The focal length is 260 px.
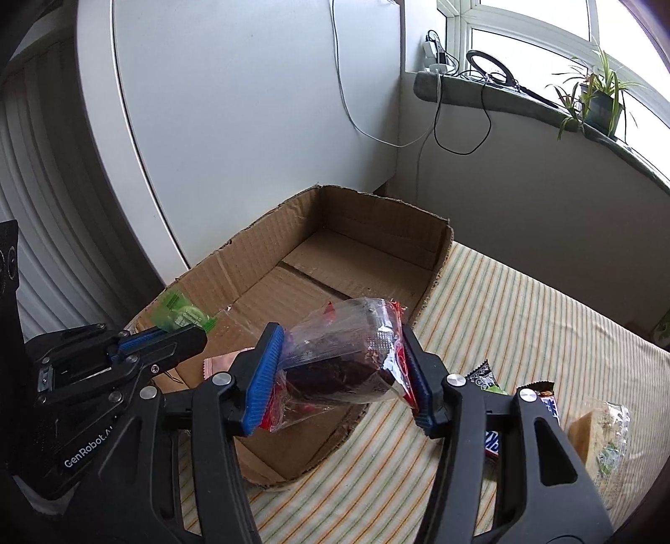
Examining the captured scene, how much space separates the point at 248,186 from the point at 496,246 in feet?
2.114

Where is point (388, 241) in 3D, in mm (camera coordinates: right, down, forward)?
(58, -25, 280)

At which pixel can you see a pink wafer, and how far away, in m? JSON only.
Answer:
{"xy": [219, 362], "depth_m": 0.187}

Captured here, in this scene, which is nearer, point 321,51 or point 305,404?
point 305,404

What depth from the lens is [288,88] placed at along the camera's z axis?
30.1 centimetres

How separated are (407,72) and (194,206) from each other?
59.2 centimetres

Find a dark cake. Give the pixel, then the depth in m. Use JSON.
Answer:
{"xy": [346, 358], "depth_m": 0.087}

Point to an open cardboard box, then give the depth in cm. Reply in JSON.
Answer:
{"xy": [368, 226], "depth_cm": 28.7}

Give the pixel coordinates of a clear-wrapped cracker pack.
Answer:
(599, 434)

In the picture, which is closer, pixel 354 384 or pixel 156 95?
pixel 354 384

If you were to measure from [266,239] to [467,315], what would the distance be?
216mm

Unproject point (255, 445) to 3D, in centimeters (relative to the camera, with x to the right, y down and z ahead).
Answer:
(-5.8, 12.9, 14.4)

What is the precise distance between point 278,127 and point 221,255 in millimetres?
216

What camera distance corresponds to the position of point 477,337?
0.207 meters

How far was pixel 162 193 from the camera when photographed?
0.744 ft

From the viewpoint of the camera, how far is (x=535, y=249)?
0.545 meters

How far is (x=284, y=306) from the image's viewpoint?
24.0 cm

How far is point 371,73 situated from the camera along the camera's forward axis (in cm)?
42.6

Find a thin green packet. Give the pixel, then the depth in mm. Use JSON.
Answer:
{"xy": [180, 314], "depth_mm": 120}

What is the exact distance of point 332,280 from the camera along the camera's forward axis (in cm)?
26.0

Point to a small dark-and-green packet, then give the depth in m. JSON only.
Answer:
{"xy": [483, 373], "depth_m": 0.170}

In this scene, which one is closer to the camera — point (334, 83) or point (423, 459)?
point (423, 459)

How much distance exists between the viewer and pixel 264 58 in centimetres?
24.3
